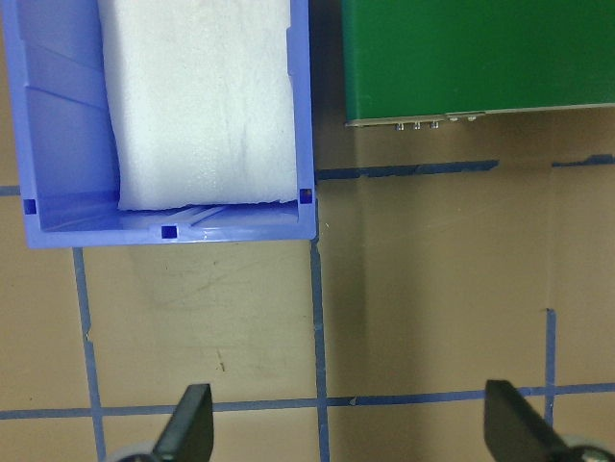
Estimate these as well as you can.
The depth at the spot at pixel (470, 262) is 0.452 m.
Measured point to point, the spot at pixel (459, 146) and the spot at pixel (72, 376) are 0.464 m apart.
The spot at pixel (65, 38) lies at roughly 0.345 m from the camera.
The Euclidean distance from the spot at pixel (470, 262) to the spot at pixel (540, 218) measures 0.082 m.
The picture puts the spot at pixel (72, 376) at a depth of 0.471 m.
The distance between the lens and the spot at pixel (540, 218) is 0.445 m.
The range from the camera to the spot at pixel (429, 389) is 0.471 m.
